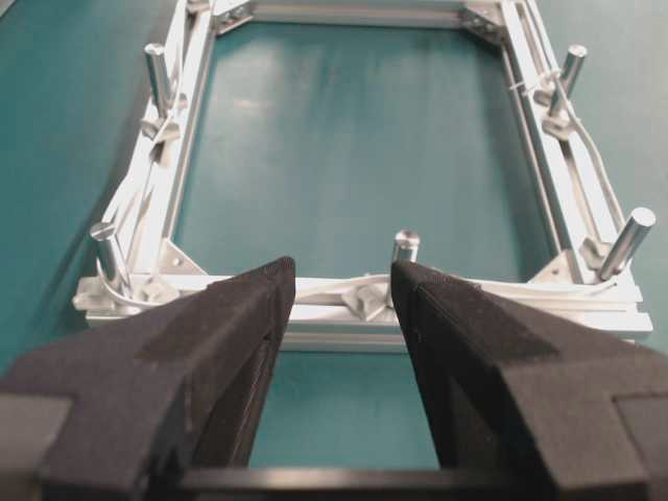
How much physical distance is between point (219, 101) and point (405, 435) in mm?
296

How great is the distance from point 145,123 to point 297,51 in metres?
0.175

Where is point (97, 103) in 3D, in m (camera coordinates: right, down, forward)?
(-0.171, -0.109, 0.505)

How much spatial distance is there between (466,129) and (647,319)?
0.200 metres

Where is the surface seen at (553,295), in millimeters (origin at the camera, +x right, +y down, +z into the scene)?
(130, 28, 373)

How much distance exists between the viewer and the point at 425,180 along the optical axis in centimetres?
46.5

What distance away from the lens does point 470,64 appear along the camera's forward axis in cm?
55.7

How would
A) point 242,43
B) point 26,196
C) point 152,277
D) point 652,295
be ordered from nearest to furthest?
1. point 152,277
2. point 652,295
3. point 26,196
4. point 242,43

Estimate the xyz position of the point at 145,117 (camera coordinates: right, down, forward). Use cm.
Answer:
(-11.9, -8.7, 44.6)

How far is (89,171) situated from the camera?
1.502 ft

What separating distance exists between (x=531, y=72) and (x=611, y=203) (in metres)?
0.132

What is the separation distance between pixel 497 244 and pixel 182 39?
0.294m

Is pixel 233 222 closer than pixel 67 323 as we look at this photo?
No

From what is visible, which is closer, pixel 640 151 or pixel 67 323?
pixel 67 323

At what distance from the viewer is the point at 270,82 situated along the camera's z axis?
52.9 cm

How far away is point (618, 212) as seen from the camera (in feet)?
1.412

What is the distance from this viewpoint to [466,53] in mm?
566

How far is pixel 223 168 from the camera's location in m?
0.465

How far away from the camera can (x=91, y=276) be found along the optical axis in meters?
0.401

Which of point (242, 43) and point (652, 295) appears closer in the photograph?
point (652, 295)

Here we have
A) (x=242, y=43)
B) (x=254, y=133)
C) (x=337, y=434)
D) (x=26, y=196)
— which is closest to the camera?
(x=337, y=434)

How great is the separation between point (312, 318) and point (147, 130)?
0.589 feet

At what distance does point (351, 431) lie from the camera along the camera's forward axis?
1.126 ft
